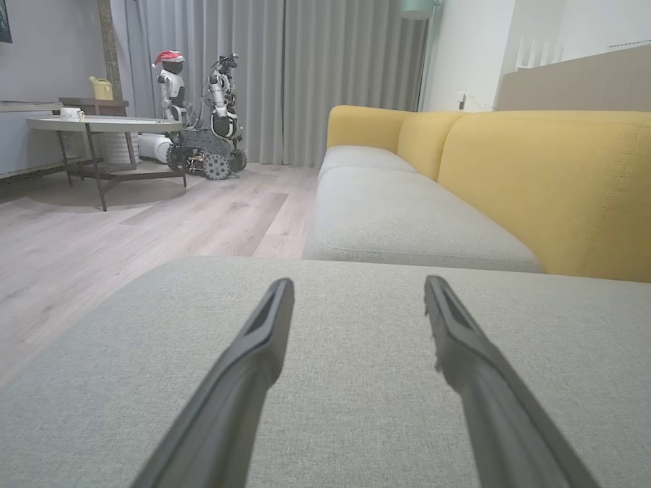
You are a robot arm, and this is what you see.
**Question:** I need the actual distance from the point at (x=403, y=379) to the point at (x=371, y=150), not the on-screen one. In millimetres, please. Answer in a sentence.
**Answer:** The direct distance between the point at (x=403, y=379) and the point at (x=371, y=150) works out to 2362 mm.

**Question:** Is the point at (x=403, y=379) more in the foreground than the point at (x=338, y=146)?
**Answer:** yes

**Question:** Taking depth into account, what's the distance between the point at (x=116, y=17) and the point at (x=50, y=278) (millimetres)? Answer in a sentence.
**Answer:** From the point at (x=116, y=17) to the point at (x=50, y=278) it is 3028 mm.

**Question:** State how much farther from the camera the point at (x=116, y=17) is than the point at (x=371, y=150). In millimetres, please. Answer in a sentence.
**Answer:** The camera's distance to the point at (x=116, y=17) is greater than its distance to the point at (x=371, y=150) by 621 mm.

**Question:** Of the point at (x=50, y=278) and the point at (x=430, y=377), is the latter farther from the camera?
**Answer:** no

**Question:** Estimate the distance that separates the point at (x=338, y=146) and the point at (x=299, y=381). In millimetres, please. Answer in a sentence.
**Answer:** The 3D distance between the point at (x=338, y=146) and the point at (x=299, y=381) comes to 2782 mm.

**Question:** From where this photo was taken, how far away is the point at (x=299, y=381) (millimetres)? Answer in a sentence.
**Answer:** From the viewpoint of this photo, the point at (x=299, y=381) is 295 mm away.

